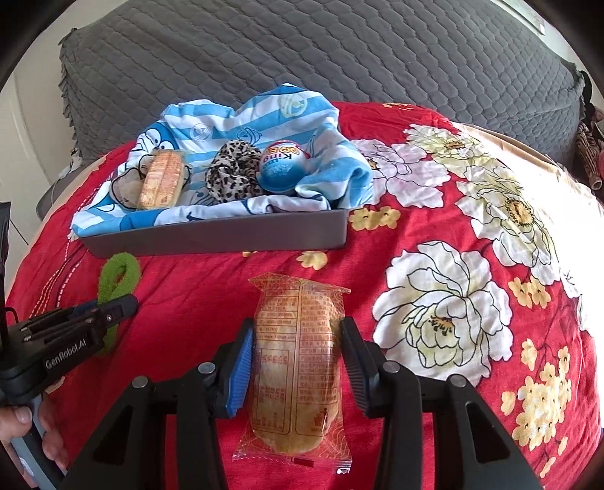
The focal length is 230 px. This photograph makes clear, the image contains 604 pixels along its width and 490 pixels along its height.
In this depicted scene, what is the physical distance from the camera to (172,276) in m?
0.175

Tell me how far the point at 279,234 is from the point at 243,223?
0.027 metres

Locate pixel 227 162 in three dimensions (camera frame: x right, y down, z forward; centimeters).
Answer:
(-6.7, -9.3, 19.3)

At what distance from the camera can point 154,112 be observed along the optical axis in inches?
17.60

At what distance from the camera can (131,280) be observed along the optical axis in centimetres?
16.8

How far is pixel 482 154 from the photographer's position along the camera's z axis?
0.224m

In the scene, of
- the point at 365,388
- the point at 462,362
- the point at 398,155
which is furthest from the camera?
the point at 398,155

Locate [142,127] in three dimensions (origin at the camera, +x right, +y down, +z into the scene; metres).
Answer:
(-0.457, -0.397, 0.469)

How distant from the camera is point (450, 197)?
18.6 cm

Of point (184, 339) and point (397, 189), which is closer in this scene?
point (184, 339)

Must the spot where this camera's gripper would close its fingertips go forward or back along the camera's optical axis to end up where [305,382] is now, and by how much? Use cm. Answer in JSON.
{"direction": "back", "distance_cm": 4.3}

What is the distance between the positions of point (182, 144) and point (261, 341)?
341 millimetres

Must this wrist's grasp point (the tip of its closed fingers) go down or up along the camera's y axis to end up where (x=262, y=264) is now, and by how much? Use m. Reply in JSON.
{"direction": "up", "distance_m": 0.036}

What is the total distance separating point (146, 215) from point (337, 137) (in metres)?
0.187

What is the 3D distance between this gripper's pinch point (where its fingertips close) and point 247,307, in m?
0.043

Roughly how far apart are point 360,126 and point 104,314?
0.396 meters

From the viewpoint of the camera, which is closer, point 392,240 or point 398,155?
point 392,240

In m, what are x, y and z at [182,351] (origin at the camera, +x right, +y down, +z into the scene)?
(-0.079, 0.060, 0.135)

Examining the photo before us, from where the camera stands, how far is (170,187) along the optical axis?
204mm

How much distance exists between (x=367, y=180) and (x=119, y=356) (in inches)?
8.84

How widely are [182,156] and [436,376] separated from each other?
302 millimetres

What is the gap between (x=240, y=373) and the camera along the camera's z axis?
0.077 m

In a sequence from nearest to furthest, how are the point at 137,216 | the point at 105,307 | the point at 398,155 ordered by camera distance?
the point at 105,307 < the point at 137,216 < the point at 398,155

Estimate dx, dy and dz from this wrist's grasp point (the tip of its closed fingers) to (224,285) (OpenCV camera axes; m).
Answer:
(-0.057, -0.020, 0.036)

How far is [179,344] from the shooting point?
13.9cm

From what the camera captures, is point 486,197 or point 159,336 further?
point 486,197

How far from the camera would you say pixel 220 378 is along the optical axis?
6.8cm
